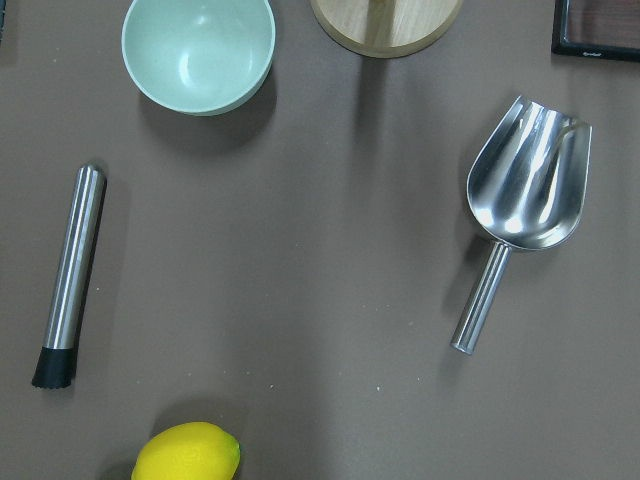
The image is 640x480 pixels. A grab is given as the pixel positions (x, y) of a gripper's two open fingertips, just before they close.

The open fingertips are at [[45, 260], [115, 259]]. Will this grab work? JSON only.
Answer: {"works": true}

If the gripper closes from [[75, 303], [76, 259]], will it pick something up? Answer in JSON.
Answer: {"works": false, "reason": "too_narrow"}

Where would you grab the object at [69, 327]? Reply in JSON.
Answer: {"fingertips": [[54, 270], [100, 276]]}

